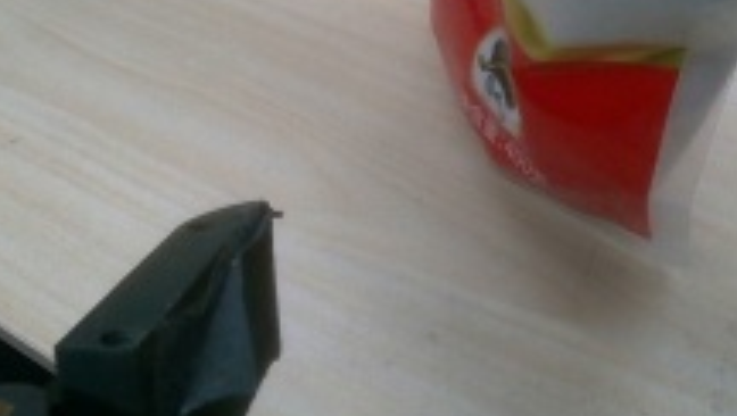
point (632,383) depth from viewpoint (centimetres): 14.3
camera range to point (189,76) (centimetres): 21.4
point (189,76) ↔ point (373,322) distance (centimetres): 9.6
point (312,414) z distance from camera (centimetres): 14.9
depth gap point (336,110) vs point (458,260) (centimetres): 3.3
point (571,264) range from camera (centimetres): 16.1
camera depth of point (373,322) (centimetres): 16.0
